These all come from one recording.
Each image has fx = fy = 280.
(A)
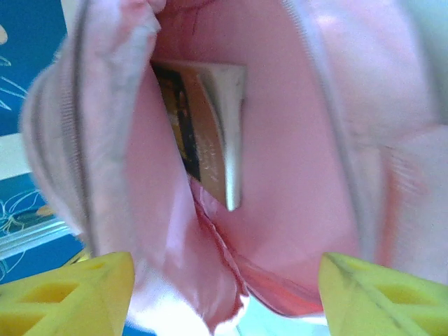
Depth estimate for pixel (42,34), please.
Depth: 37.4 centimeters.

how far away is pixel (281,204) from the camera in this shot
Approximately 18.7 centimeters.

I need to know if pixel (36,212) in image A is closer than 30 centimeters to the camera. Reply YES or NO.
NO

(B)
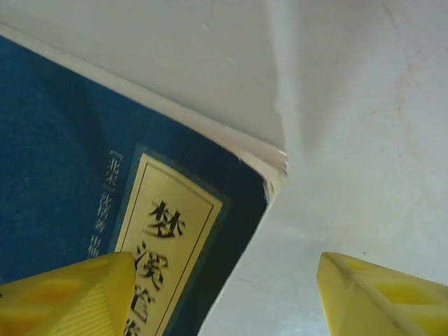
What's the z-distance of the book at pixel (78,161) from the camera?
Approximately 10.0 centimeters.

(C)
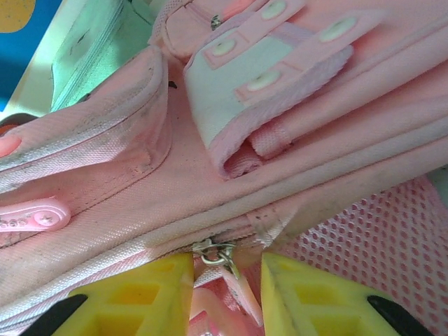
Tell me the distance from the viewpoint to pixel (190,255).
Roughly 8.8 centimeters.

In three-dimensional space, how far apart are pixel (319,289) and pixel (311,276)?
roughly 0.4 centimeters

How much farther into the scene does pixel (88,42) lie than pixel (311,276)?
by 34.7 centimeters

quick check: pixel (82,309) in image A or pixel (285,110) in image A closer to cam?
That's pixel (82,309) in image A.

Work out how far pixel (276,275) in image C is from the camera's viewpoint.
7.4 centimeters.

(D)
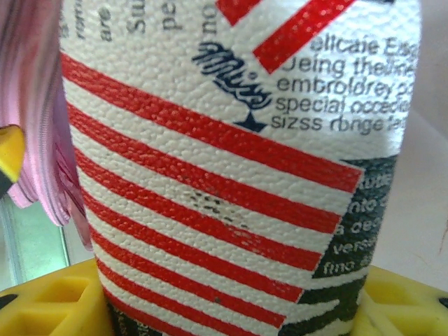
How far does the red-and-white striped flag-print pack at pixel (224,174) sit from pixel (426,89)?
My estimate is 15.1 centimeters.

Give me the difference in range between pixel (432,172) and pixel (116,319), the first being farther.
8.1 centimeters farther.

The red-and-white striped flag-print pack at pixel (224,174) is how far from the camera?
Estimated at 5.1 centimeters.

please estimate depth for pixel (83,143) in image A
Depth: 12.7 centimeters.

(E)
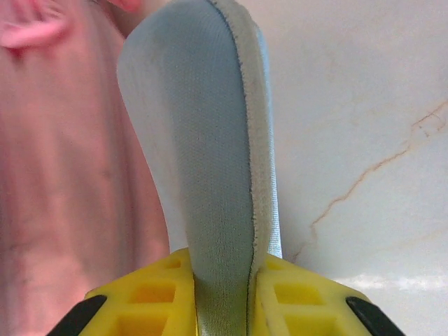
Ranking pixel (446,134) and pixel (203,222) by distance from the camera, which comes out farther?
I'd go with pixel (446,134).

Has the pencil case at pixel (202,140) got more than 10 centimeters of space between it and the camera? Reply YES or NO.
NO

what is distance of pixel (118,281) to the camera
About 7.0 centimeters from the camera.

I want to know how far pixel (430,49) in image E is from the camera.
Looks like 10.6 centimeters.

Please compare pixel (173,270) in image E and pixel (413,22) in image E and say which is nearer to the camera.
Going with pixel (173,270) in image E.

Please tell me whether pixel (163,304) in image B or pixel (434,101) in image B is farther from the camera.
The farther one is pixel (163,304) in image B.

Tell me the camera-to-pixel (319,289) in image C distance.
I'd estimate 7.1 centimeters.

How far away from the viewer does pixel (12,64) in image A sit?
38.6 centimeters, roughly.

